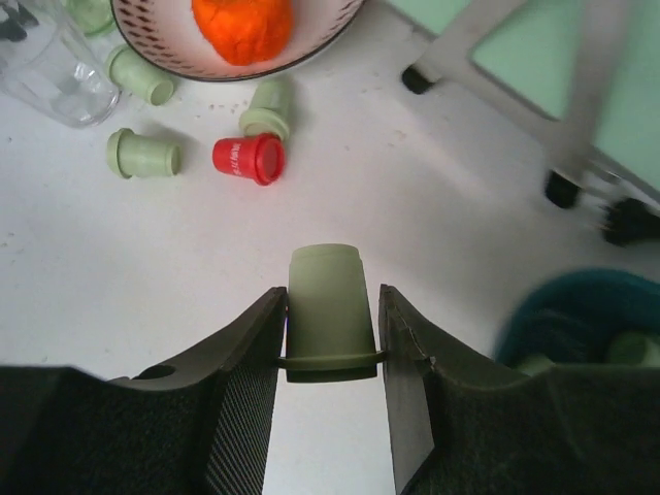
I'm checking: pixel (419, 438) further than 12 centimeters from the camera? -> nope
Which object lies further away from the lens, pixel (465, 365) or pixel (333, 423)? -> pixel (333, 423)
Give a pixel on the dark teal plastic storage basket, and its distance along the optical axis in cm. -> (578, 310), 24.3 centimeters
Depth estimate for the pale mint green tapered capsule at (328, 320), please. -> 13.1 centimeters
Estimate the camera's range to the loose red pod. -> 26.9 centimeters
